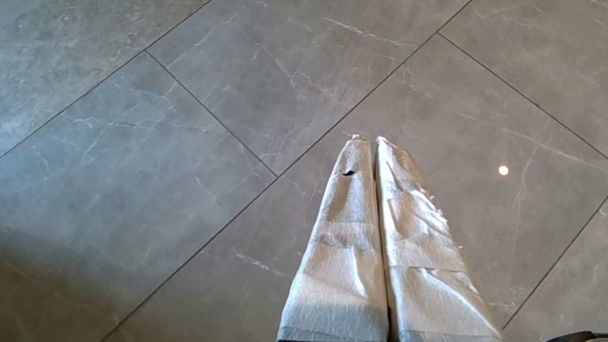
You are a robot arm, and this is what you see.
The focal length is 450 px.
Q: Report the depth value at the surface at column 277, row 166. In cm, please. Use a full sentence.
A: Looking through the camera, the surface at column 277, row 166 is about 74.5cm away.
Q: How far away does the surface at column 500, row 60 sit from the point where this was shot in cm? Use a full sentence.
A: Looking through the camera, the surface at column 500, row 60 is about 79.6cm away.
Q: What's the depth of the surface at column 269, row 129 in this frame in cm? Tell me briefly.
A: The depth of the surface at column 269, row 129 is 77.2cm.
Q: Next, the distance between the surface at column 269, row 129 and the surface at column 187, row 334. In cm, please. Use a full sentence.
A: The real-world distance between the surface at column 269, row 129 and the surface at column 187, row 334 is approximately 34.8cm.
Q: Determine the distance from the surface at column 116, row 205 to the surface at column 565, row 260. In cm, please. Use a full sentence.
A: The estimated distance from the surface at column 565, row 260 to the surface at column 116, row 205 is 71.3cm.
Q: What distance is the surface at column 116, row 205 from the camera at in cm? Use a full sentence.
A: The surface at column 116, row 205 has a depth from the camera of 73.8cm.
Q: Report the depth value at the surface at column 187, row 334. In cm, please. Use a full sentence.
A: Looking through the camera, the surface at column 187, row 334 is about 65.5cm away.
